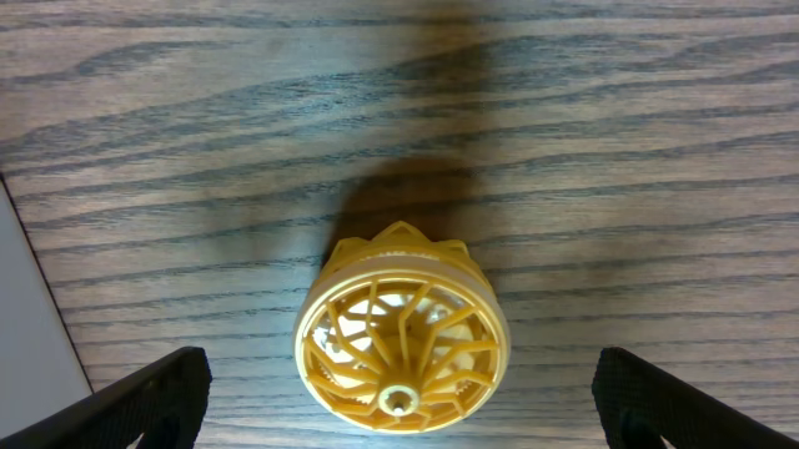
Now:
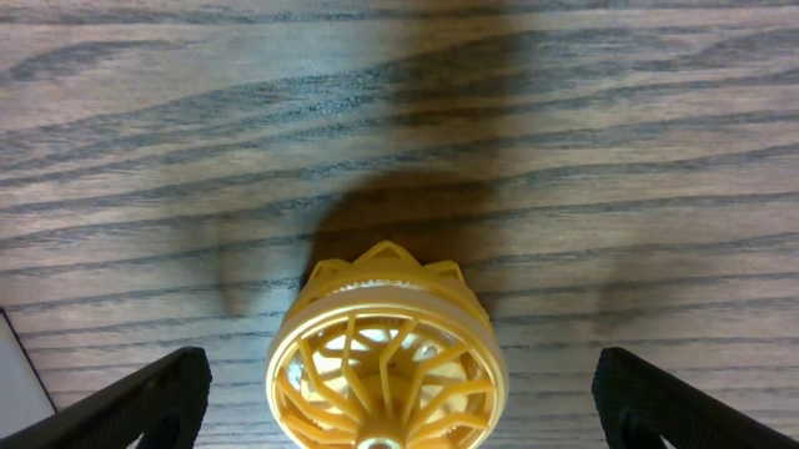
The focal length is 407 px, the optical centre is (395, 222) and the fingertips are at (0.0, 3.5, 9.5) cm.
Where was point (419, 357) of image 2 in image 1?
[432, 320]
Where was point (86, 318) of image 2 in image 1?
[125, 294]
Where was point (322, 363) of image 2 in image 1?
[346, 325]
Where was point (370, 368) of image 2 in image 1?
[389, 329]
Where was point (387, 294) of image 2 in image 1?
[404, 262]
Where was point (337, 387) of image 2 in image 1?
[360, 346]
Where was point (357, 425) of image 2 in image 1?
[379, 377]
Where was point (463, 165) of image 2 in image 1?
[469, 152]
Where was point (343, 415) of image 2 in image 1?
[366, 369]
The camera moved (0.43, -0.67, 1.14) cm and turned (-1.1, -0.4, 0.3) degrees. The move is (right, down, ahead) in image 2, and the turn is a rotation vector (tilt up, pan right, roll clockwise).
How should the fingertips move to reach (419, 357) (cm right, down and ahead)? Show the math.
In image 1: (432, 320)
Lens distortion: small
With the camera's turn undone = (432, 320) rotated by (1.1, 0.4, -0.3) degrees = (435, 312)
Shift in y = 312 − 357 = -45 px
Pixels from centre = 312 − 222 = 90 px
Depth = (focal length × move down − pixels from centre × move ahead) ÷ shift = (407 × (-0.67) − 90 × 1.14) ÷ (-45) = (-272.69 − 102.6) ÷ (-45) = -375.29 ÷ (-45) = 8.3 cm
Right of the camera = (x − centre x) × depth ÷ focal length = (419 − 395) × 8.3 ÷ 407 = 0.5 cm
Down from the camera = (y − centre y) × depth ÷ focal length = (357 − 222) × 8.3 ÷ 407 = 2.8 cm
From the fingertips = (right, down, depth) − fingertips = (0.5, 2.8, 8.3) − (0.0, 3.5, 9.5) = (0.5, -0.7, -1.2) cm
Is that point where the fingertips would close? maybe
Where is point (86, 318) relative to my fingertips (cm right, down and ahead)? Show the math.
In image 1: (125, 294)
Lens distortion: small
With the camera's turn undone = (125, 294) rotated by (1.1, 0.4, -0.3) degrees = (130, 287)
Shift in x = 130 − 86 = 44 px
Pixels from centre = 130 − 395 = -265 px
Depth = (focal length × move right − pixels from centre × move ahead) ÷ shift = (407 × 0.43 − (-265) × 1.14) ÷ 44 = (175.01 − (-302.1)) ÷ 44 = 477.11 ÷ 44 = 10.8 cm
Right of the camera = (x − centre x) × depth ÷ focal length = (86 − 395) × 10.8 ÷ 407 = -8.2 cm
Down from the camera = (y − centre y) × depth ÷ focal length = (318 − 222) × 10.8 ÷ 407 = 2.5 cm
From the fingertips = (right, down, depth) − fingertips = (-8.2, 2.5, 10.8) − (0.0, 3.5, 9.5) = (-8.2, -1.0, 1.3) cm
Is that point where the fingertips would close? no
